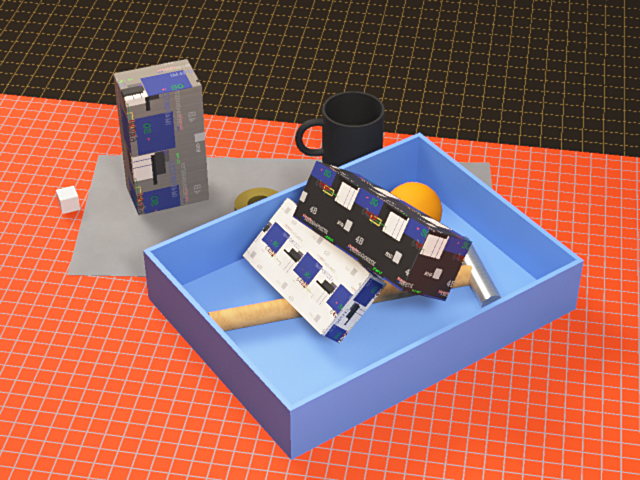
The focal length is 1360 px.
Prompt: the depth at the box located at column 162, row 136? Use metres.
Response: 1.65 metres

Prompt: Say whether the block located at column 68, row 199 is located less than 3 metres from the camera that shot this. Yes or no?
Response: yes

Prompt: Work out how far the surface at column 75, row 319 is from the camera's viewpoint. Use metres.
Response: 1.57 metres

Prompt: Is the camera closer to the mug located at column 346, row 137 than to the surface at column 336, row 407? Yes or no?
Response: no

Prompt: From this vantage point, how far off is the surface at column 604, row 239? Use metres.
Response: 1.68 metres

